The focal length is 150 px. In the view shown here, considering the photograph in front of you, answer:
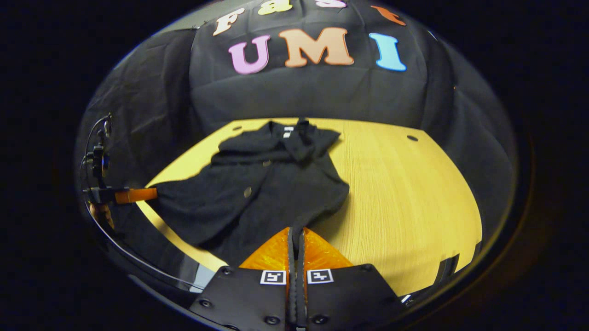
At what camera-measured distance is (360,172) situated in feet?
1.121

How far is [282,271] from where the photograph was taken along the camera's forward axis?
7.1 cm

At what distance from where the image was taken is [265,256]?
0.305ft

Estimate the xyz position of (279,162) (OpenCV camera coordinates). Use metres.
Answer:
(-0.029, -0.049, 0.382)

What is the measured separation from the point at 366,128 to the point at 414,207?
0.484m

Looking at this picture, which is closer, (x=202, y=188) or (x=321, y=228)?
(x=321, y=228)

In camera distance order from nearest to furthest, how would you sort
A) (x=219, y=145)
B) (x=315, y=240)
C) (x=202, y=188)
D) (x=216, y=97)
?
(x=315, y=240) → (x=202, y=188) → (x=219, y=145) → (x=216, y=97)

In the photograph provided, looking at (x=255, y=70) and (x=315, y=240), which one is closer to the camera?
(x=315, y=240)

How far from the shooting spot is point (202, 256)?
0.198m

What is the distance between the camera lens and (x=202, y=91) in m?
0.799

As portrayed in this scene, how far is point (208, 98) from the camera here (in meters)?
0.837

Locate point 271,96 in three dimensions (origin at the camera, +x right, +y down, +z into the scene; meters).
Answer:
(-0.108, -0.538, 0.745)

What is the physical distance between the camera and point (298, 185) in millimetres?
320

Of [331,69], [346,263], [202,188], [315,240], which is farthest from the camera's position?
[331,69]

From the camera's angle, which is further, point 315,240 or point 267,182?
point 267,182

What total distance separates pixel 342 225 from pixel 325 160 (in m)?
0.203

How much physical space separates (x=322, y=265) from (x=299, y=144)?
369 millimetres

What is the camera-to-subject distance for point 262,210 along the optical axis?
0.270m

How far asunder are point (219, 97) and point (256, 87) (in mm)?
308

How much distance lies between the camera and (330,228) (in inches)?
9.24

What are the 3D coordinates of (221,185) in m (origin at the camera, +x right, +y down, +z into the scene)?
(-0.163, 0.016, 0.330)

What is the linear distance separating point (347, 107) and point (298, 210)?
2.251ft

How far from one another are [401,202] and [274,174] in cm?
29.2
